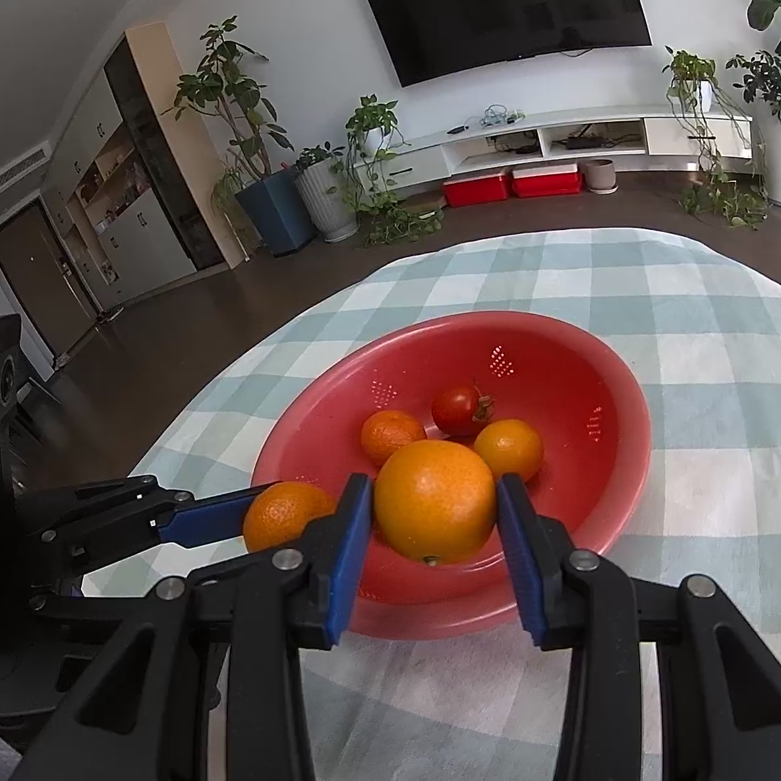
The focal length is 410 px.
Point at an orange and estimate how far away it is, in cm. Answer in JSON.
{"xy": [433, 493], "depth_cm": 10.7}
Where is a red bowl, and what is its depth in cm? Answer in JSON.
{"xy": [547, 372], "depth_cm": 22.7}
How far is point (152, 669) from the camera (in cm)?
4.2
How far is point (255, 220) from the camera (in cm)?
231.8
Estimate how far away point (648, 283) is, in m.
0.314
